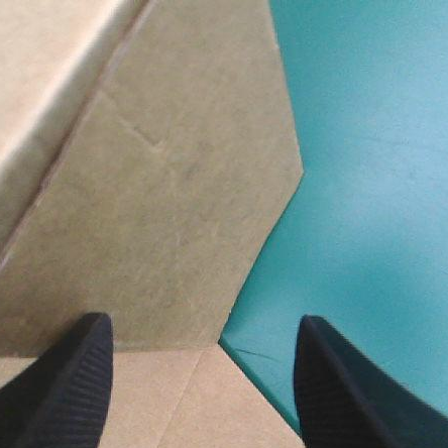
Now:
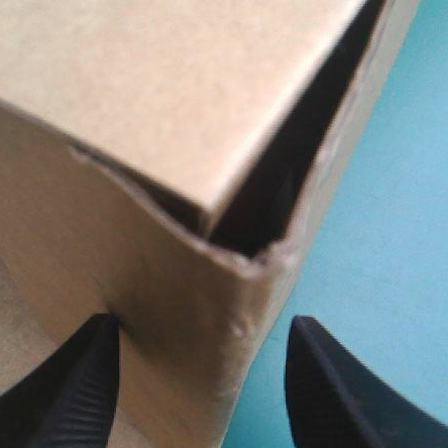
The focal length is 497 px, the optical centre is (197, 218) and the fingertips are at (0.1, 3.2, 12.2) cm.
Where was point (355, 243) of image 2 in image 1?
[384, 103]
